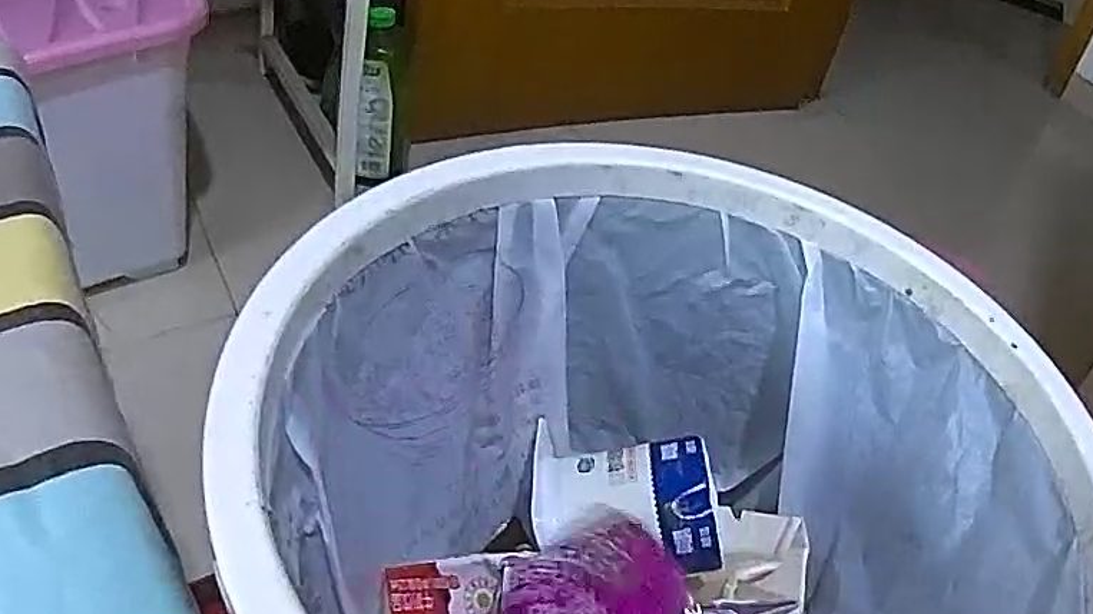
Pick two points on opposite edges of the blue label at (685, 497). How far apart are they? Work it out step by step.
Physical span ≈ 4.8 cm
Edges: (674, 438), (699, 573)
Span in pixels = √((699 - 674)² + (573 - 438)²) = 137 px
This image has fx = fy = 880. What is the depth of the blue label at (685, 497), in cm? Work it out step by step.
Distance from the camera = focal length · physical span / span in pixels = 880 · 4.8 / 137 = 30.8 cm
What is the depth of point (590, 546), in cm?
27.4
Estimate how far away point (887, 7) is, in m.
2.268
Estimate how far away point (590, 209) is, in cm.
28.8
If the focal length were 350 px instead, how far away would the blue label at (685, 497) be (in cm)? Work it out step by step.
Distance from the camera = focal length · physical span / span in pixels = 350 · 4.8 / 137 = 12.3 cm
